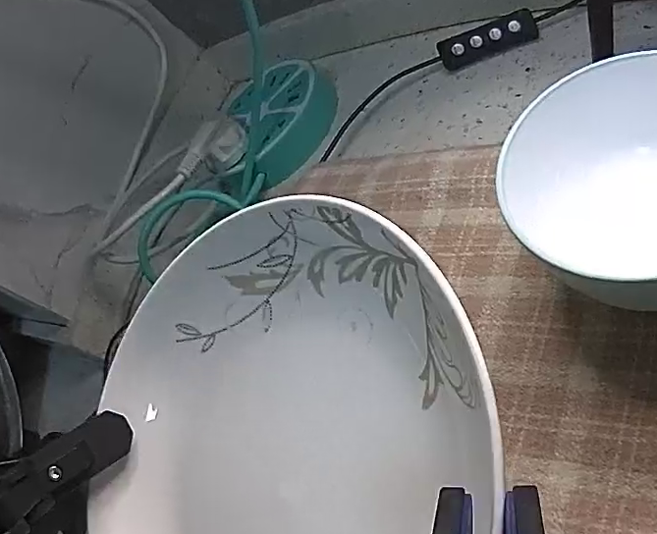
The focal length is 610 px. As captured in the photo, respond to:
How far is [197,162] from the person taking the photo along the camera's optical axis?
43.9 cm

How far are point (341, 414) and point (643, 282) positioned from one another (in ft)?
0.32

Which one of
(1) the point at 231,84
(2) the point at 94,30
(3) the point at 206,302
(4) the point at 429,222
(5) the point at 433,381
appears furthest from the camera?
(1) the point at 231,84

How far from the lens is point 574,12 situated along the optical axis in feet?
1.21

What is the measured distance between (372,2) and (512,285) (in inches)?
11.41

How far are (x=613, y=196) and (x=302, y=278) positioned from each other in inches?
4.12

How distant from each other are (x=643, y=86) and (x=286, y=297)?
0.503ft

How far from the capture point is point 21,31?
0.45 meters

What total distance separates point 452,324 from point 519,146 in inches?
4.41

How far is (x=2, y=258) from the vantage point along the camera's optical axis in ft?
1.47

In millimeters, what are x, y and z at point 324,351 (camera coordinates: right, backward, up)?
(-1, -181, -25)

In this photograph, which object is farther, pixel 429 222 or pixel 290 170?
pixel 290 170

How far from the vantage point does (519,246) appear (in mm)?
267

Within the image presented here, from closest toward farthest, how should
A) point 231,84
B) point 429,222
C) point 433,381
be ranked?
point 433,381, point 429,222, point 231,84

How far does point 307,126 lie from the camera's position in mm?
448

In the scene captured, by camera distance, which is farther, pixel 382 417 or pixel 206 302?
pixel 206 302

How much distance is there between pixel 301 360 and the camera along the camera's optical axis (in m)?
0.19

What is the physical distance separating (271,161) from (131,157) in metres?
0.17

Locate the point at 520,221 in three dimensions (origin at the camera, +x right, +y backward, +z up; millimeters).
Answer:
(65, -200, 16)

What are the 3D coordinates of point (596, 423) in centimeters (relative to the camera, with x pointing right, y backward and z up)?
(9.9, -20.6, -5.8)

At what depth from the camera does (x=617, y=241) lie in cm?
17.4

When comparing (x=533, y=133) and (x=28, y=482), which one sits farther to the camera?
(x=533, y=133)

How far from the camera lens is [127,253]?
1.476ft
